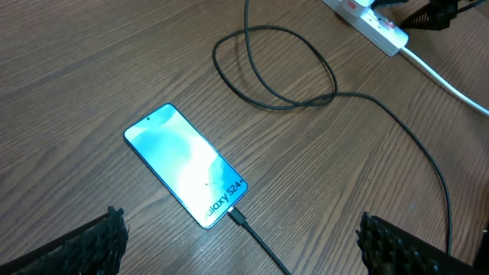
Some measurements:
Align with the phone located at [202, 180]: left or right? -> left
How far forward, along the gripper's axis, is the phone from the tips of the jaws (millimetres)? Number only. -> 178
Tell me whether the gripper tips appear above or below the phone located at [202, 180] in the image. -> below
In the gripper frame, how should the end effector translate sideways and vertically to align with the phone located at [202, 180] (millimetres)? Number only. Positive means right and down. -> (-51, 107)
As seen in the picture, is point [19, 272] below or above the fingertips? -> below
